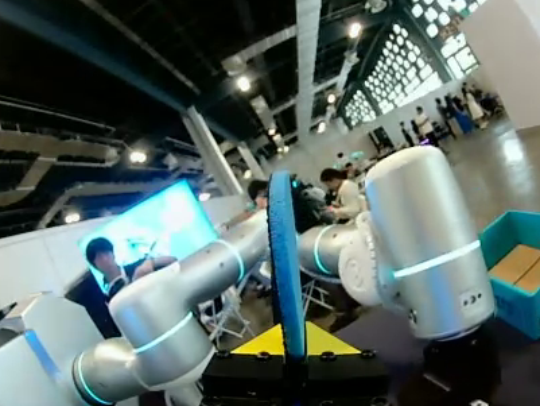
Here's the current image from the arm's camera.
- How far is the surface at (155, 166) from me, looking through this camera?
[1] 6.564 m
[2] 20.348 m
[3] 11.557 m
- 1
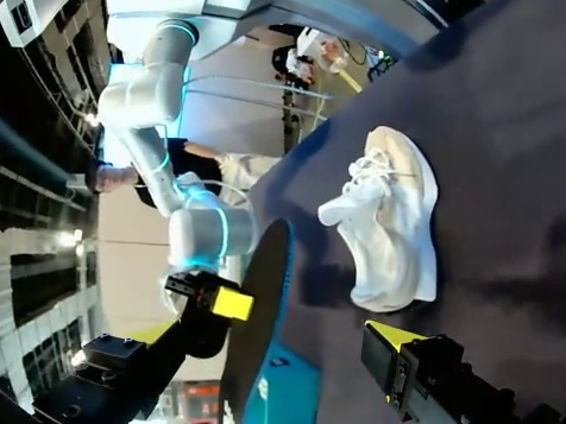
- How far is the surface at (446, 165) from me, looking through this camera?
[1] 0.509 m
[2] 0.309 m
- 2
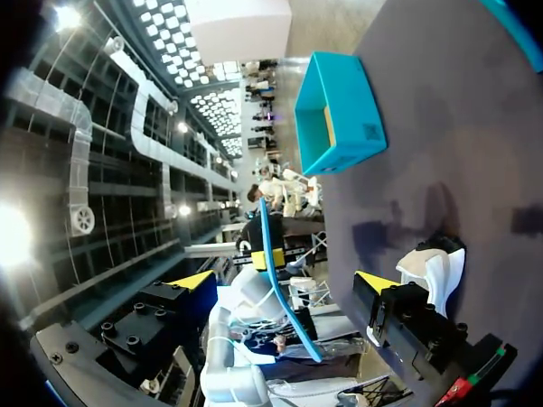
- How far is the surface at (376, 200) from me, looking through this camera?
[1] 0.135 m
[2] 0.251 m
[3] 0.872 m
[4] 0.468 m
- 4
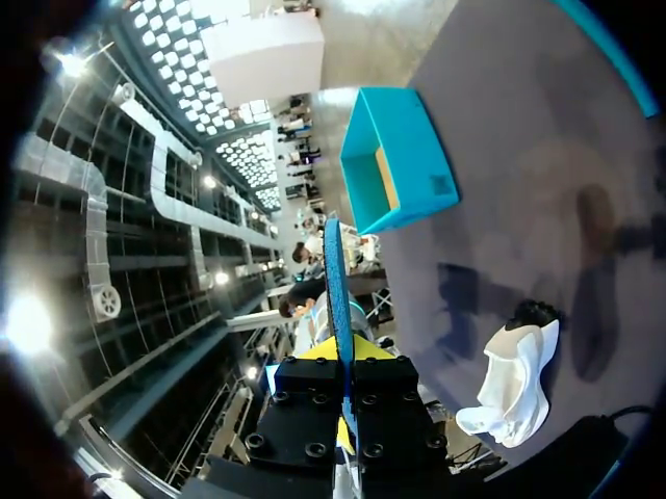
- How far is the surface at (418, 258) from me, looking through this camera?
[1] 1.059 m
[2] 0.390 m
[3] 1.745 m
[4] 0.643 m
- 4
